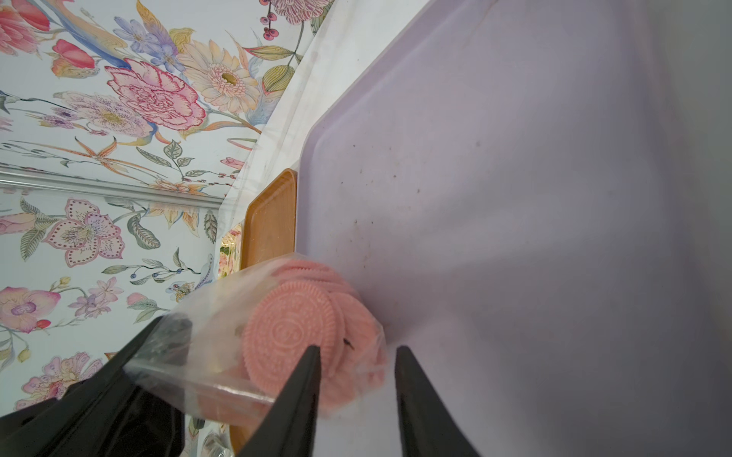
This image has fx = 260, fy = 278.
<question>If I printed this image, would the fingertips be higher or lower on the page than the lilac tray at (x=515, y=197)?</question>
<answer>Lower.</answer>
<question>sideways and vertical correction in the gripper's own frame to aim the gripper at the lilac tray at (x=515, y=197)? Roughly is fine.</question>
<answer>Right: 0.06 m, up: 0.05 m.</answer>
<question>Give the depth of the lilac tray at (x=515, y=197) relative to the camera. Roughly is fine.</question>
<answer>0.09 m.</answer>
